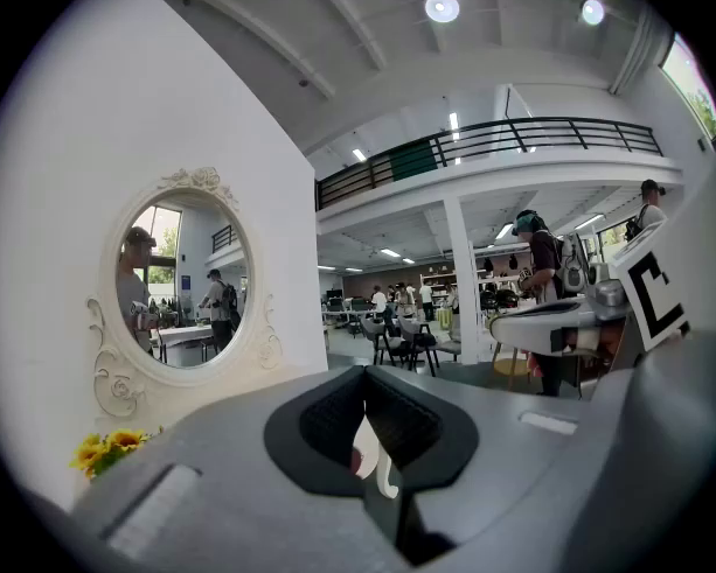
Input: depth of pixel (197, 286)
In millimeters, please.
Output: Around 464 millimeters.
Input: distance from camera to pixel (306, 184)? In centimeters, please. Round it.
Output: Around 100 centimeters.
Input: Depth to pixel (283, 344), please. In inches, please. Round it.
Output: Around 28 inches.
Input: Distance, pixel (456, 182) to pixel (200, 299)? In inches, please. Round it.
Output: Around 114 inches.
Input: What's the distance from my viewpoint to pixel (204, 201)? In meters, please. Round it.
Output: Around 0.47 meters.
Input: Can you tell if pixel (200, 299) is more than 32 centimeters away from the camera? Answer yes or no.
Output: Yes.
